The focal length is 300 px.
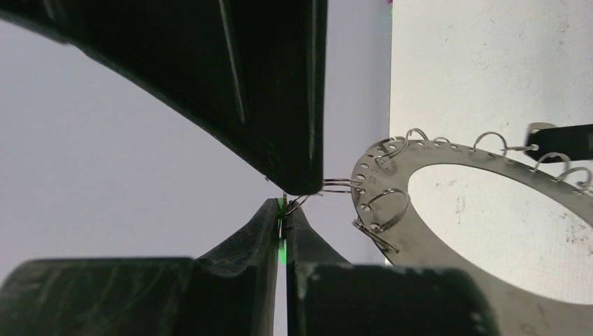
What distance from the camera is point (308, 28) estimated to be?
3.09 inches

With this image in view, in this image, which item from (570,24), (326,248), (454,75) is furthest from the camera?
(454,75)

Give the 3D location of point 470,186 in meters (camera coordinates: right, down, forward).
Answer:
(0.222, 0.019, 0.379)

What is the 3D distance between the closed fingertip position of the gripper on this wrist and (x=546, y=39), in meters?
0.316

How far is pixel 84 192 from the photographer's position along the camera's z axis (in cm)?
51.9

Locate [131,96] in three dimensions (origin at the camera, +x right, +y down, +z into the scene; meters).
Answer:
(-0.290, -0.133, 0.535)

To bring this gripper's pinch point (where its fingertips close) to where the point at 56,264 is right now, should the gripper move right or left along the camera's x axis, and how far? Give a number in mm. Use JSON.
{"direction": "left", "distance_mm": 22}

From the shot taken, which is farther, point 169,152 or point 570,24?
point 169,152

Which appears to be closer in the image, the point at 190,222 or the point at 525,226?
the point at 525,226

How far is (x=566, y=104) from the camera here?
0.267 meters

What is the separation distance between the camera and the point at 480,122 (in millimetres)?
365

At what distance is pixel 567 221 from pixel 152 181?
0.574 m

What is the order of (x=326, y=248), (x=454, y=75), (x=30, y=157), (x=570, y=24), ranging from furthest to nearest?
(x=30, y=157) → (x=454, y=75) → (x=570, y=24) → (x=326, y=248)

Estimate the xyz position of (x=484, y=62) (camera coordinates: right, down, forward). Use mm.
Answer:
(229, -131, 360)

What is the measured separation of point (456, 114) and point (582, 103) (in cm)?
15.7

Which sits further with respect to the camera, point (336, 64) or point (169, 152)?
point (336, 64)

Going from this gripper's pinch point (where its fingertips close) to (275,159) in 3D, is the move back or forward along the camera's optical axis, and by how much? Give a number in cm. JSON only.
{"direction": "back", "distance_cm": 5.2}

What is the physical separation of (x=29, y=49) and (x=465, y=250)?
0.735 meters

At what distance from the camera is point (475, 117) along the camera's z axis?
373mm

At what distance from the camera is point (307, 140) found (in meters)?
0.094

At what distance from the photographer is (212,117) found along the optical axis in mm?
89

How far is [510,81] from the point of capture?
1.065ft

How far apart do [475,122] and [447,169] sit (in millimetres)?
76

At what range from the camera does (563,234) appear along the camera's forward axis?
0.267m

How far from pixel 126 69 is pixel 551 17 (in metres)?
0.371

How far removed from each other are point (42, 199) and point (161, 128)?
227 mm

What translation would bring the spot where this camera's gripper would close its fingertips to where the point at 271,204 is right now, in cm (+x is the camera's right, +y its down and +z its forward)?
(-0.5, -0.2, -1.2)
